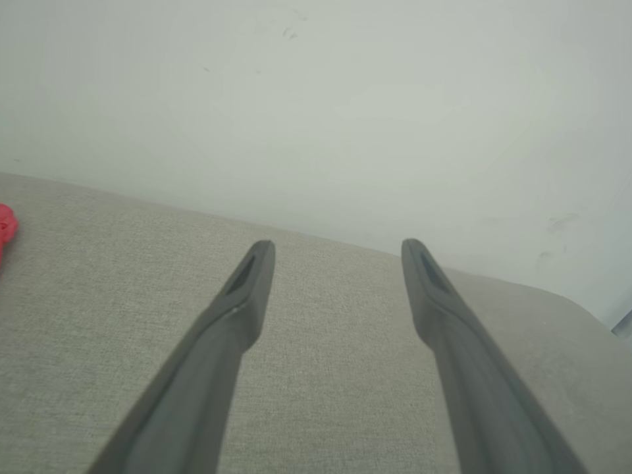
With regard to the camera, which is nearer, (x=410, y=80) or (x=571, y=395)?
(x=571, y=395)

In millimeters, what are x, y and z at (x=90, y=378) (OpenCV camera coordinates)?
(-148, 93, 223)

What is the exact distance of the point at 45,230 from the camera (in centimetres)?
33.0

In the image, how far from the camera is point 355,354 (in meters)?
0.304

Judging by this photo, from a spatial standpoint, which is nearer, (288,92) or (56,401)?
(56,401)

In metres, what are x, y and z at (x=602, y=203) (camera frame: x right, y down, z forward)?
(0.702, -0.083, 0.707)

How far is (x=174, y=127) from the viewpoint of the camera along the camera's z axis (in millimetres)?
542

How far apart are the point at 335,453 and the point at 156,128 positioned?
1.742 ft

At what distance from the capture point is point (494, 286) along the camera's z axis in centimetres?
54.5

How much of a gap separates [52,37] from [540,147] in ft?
2.844

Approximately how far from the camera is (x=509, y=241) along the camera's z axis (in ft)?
2.405

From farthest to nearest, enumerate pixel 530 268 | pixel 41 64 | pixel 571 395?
pixel 530 268
pixel 41 64
pixel 571 395

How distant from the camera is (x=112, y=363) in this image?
23.6cm

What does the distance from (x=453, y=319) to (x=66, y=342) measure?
27.2 centimetres

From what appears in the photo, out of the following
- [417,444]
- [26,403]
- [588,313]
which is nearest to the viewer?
[26,403]

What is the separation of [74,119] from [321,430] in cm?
58.0

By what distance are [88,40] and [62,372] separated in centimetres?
47.9

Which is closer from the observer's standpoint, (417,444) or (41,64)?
(417,444)

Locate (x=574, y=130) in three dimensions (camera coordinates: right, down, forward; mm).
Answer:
(540, -225, 605)

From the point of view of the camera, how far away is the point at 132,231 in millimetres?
373

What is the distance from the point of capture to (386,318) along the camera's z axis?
362 millimetres

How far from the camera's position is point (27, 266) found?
11.25 inches

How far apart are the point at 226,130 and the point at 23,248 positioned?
13.11 inches
